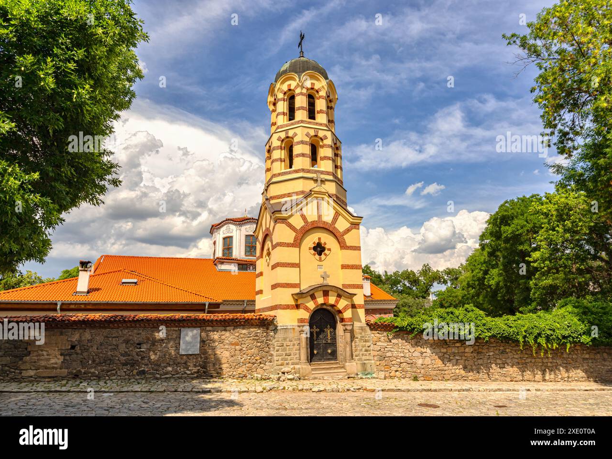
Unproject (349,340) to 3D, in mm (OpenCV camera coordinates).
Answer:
(1940, 4904, 16464)

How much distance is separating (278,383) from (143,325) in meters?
5.71

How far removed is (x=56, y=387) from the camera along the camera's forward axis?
39.9 ft

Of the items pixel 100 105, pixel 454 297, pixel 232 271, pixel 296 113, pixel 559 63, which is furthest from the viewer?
pixel 454 297

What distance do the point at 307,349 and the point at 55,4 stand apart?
14.2 m

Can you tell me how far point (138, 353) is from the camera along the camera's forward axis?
46.8ft

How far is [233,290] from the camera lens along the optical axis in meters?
25.0

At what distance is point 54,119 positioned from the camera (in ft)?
31.1

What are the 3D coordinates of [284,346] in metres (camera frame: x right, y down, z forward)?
(-0.91, 4.94, 15.70)

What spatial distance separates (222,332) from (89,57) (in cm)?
1064

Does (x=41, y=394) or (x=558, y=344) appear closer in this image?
(x=41, y=394)

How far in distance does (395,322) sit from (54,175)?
1376cm

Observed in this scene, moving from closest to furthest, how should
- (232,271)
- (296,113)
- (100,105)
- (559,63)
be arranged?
(100,105)
(559,63)
(296,113)
(232,271)

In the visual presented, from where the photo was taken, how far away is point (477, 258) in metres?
32.3

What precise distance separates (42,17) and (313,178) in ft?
39.6

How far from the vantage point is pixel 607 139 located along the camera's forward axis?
42.6 ft

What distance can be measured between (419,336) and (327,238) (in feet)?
19.7

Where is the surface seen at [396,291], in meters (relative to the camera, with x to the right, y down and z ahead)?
(12.73, 8.68, 52.30)

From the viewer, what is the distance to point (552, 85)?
47.6 ft

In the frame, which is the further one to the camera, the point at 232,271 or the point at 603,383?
the point at 232,271

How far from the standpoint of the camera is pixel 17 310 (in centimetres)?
1803

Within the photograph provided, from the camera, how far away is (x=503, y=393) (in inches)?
536

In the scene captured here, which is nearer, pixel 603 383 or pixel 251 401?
pixel 251 401
